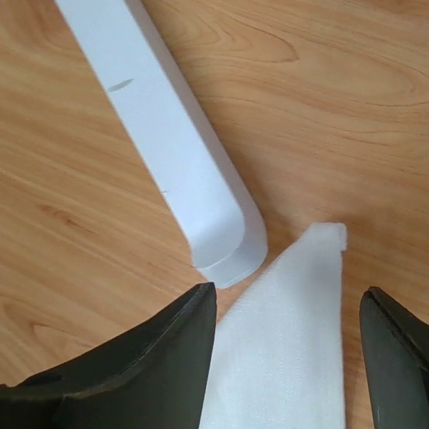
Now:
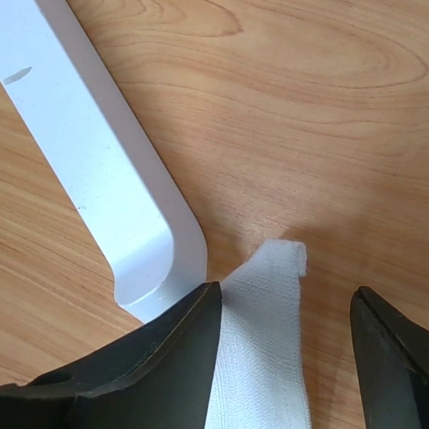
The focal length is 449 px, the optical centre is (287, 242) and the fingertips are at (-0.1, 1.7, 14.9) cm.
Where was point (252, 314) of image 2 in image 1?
[298, 286]
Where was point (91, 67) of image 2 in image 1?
[177, 82]
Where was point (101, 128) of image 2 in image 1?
[186, 130]
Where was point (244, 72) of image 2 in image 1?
[299, 91]
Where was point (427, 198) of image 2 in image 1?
out of view
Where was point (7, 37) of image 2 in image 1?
[113, 55]
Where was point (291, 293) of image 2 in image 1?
[334, 265]
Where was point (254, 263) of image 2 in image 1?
[303, 242]
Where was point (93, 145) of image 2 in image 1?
[179, 143]
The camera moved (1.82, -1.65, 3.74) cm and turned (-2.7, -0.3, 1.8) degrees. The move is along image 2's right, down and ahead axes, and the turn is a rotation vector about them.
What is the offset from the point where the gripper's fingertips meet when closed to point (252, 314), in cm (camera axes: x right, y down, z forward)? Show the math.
In image 1: (298, 286)
Lens distortion: small
Without the rotation = (298, 286) rotated by (2.7, 0.3, -1.8) degrees = (301, 264)
Shift in y = 264 − 314 = -50 px
Pixels from centre = 264 − 242 = 22 px
Depth = (focal length × move down − pixels from centre × move ahead) ÷ shift = (449 × (-1.65) − 22 × 3.74) ÷ (-50) = (-740.85 − 82.28) ÷ (-50) = -823.13 ÷ (-50) = 16.5 cm
Right of the camera = (x − centre x) × depth ÷ focal length = (252 − 287) × 16.5 ÷ 449 = -1.3 cm
Down from the camera = (y − centre y) × depth ÷ focal length = (314 − 242) × 16.5 ÷ 449 = 2.6 cm
From the fingertips = (right, down, depth) − fingertips = (-1.3, 2.6, 16.5) − (-0.1, 1.7, 14.9) = (-1.2, 0.9, 1.6) cm
Between the fingers? maybe
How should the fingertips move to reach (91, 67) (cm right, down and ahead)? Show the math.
In image 1: (177, 82)
Lens distortion: small
Without the rotation = (177, 82) rotated by (2.7, 0.3, -1.8) degrees = (172, 62)
Shift in x = 172 − 91 = 81 px
Pixels from centre = 172 − 287 = -115 px
Depth = (focal length × move right − pixels from centre × move ahead) ÷ shift = (449 × 1.82 − (-115) × 3.74) ÷ 81 = (817.18 − (-430.1)) ÷ 81 = 1247.28 ÷ 81 = 15.4 cm
Right of the camera = (x − centre x) × depth ÷ focal length = (91 − 287) × 15.4 ÷ 449 = -6.7 cm
Down from the camera = (y − centre y) × depth ÷ focal length = (67 − 242) × 15.4 ÷ 449 = -6.0 cm
From the fingertips = (right, down, depth) − fingertips = (-6.7, -6.0, 15.4) − (-0.1, 1.7, 14.9) = (-6.6, -7.7, 0.5) cm
Between the fingers? no
